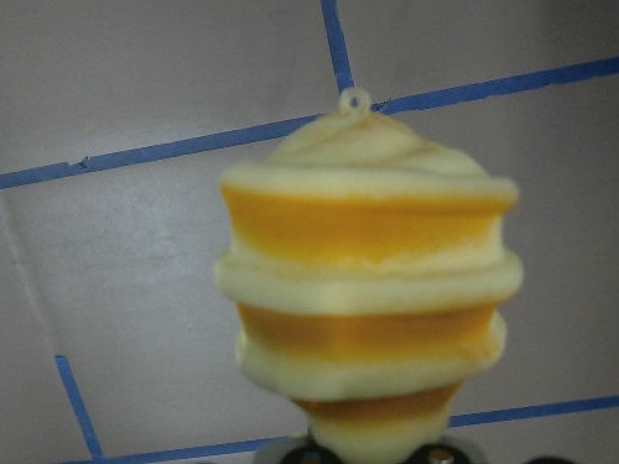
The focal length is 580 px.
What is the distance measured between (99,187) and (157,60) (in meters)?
0.10

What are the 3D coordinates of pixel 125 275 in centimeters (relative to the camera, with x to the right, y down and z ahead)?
(-13.0, 3.1, 41.2)

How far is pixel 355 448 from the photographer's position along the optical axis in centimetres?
11.3

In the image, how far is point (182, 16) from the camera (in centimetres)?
34.6

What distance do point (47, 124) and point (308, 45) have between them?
7.03 inches

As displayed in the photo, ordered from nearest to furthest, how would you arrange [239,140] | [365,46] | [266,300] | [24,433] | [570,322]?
[266,300] < [365,46] < [239,140] < [570,322] < [24,433]

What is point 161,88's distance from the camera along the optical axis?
1.189 feet

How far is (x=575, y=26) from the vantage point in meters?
0.33

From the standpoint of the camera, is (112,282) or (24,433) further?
(24,433)

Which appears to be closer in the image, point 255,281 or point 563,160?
point 255,281

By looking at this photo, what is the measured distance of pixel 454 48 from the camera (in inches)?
13.47

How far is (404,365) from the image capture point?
105 millimetres

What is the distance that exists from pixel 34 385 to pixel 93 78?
24.6 centimetres

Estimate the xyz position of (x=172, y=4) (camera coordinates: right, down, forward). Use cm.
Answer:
(-8.3, -13.8, 34.3)

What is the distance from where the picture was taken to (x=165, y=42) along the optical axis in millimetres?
352

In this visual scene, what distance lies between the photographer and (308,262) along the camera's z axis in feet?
0.36

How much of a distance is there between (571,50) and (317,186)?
0.955 ft

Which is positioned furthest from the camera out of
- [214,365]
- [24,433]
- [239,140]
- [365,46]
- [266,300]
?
[24,433]

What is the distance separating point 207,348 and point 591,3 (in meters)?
0.34

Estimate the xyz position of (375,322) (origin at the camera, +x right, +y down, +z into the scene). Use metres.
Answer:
(0.012, 0.016, 0.103)

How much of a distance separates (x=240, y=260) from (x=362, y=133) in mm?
42

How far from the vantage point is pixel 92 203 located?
0.39 meters

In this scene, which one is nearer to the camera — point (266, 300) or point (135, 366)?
point (266, 300)
